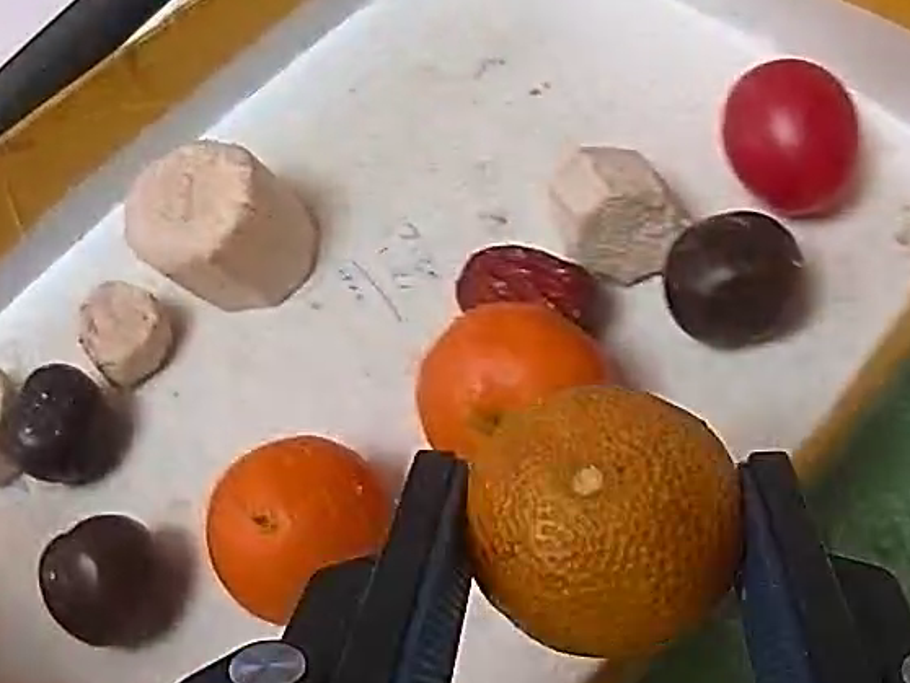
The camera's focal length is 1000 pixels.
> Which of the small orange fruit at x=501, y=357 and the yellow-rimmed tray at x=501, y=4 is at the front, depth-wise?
That would be the small orange fruit.
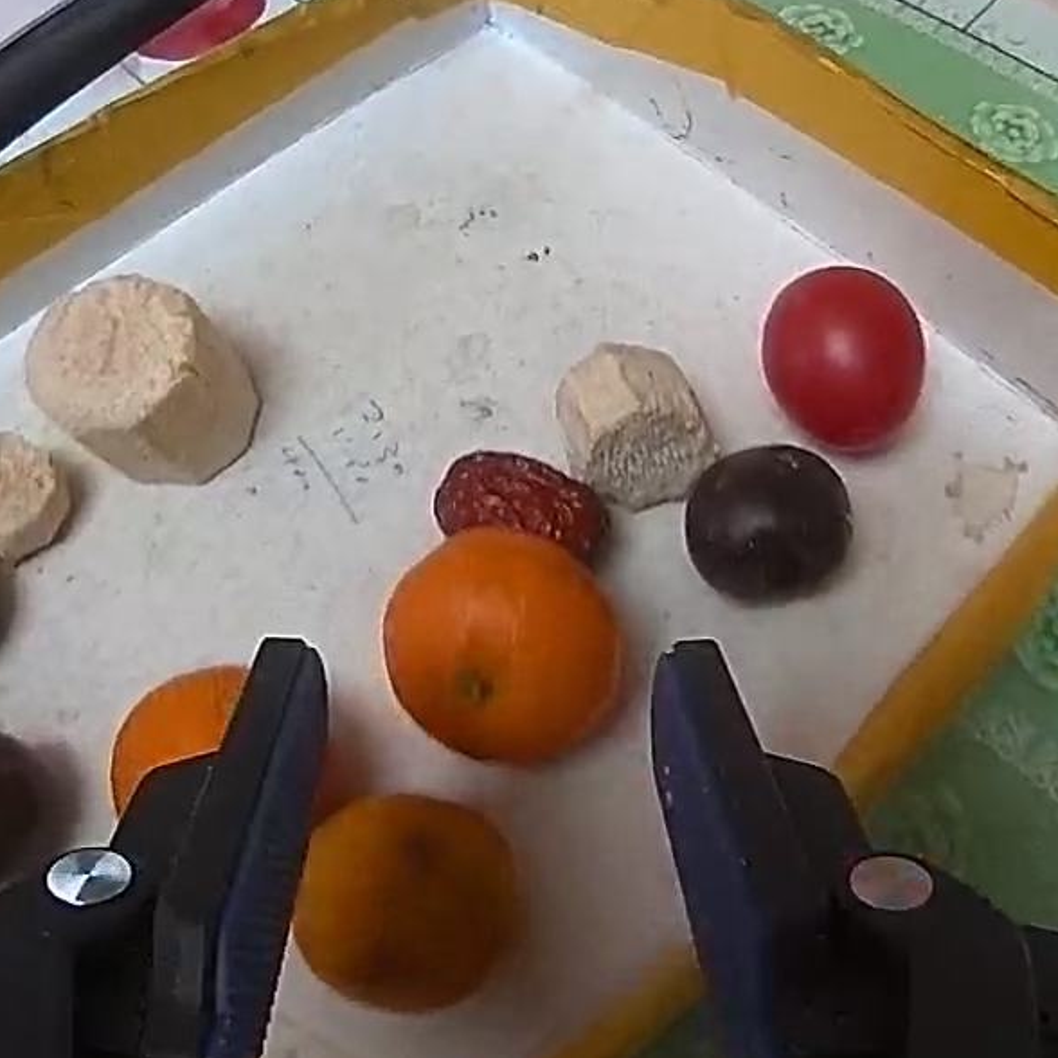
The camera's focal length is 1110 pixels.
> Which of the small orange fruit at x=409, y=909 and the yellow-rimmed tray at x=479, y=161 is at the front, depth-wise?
That would be the small orange fruit.
